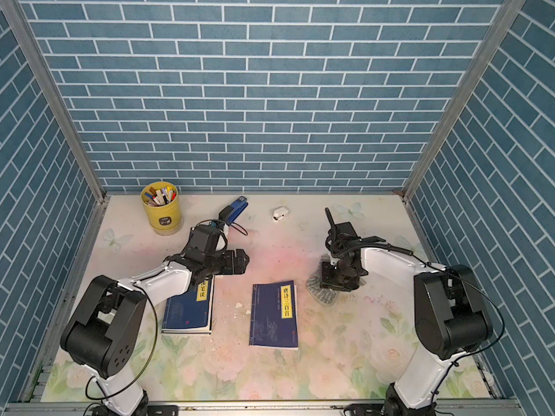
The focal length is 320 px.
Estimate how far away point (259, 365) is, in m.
0.84
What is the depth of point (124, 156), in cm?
113.1
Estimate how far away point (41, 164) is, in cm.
91.1
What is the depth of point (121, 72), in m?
0.91
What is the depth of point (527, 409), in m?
0.76
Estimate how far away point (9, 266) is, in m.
0.78
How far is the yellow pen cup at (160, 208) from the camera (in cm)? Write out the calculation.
Actual size ≈ 18.3 cm
Opposite edges: (158, 180), (162, 235)
Size in the image = √((162 - 158)² + (235 - 180)²) = 55 px
Depth = focal length × actual size / size in the image = 320 × 18.3 / 55 = 106.5 cm
